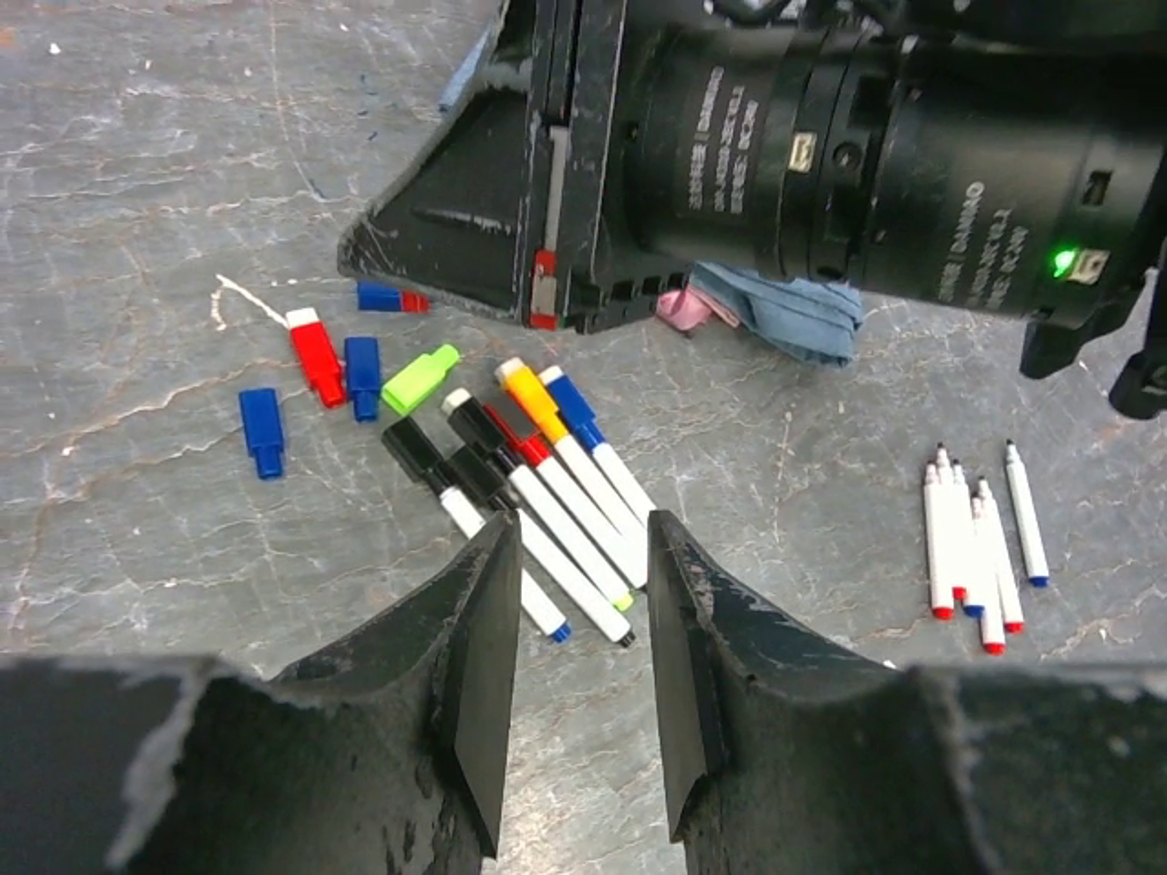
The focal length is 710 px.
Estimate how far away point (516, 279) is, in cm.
18.1
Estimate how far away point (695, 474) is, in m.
0.33
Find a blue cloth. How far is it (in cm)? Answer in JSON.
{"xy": [812, 319], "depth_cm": 36.0}
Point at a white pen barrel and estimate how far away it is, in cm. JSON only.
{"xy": [529, 483], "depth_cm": 29.0}
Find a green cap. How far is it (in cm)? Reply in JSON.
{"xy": [423, 374], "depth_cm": 28.8}
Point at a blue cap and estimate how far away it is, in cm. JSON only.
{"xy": [258, 401], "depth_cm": 26.1}
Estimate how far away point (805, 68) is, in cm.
14.7
